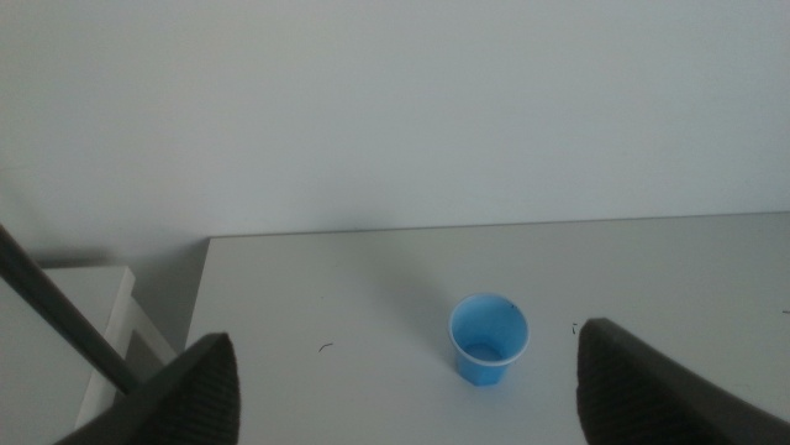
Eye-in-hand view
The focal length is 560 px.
I want to know the distance between the gripper fingertips and the cup. Report lengths in mm. Answer in a sentence. The cup is 449 mm away.
